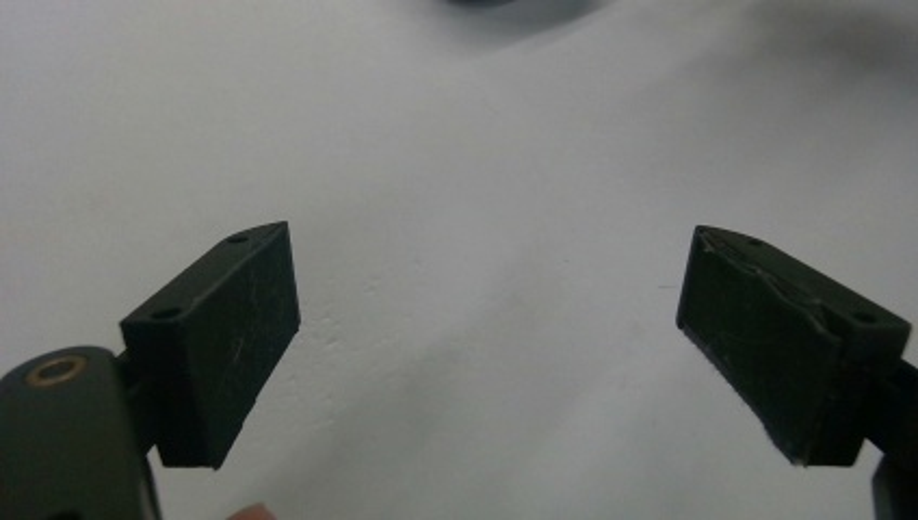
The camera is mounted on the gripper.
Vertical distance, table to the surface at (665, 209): 0.0 cm
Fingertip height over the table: 5.2 cm
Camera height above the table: 14.6 cm
